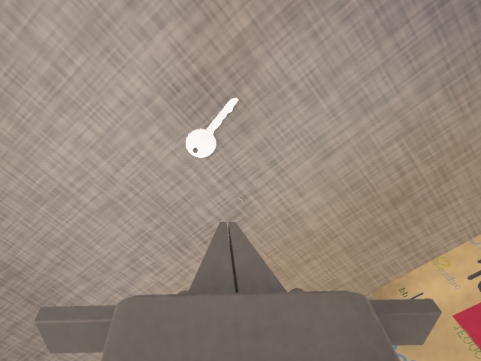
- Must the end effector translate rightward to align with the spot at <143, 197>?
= No.
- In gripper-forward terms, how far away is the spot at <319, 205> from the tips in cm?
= 8.8
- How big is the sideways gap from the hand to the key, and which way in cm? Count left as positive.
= +0.9
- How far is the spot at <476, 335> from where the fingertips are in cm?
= 33.1
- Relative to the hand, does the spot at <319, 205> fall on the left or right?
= right
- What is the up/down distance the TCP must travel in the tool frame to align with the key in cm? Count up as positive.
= +1.1
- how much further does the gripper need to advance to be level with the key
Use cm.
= 8.6
